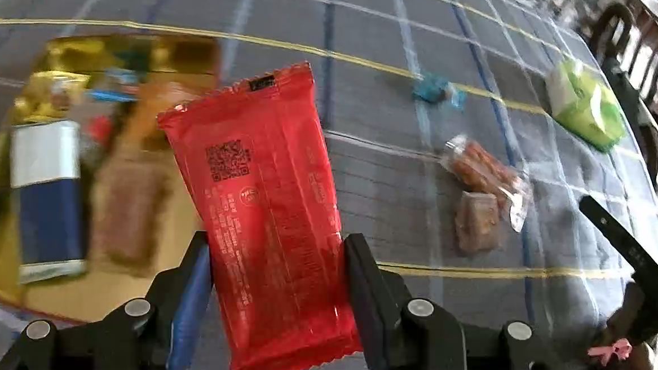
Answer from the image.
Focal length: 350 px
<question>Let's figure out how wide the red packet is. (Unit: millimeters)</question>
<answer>43</answer>
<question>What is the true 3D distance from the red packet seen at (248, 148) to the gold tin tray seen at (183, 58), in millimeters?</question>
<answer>221</answer>
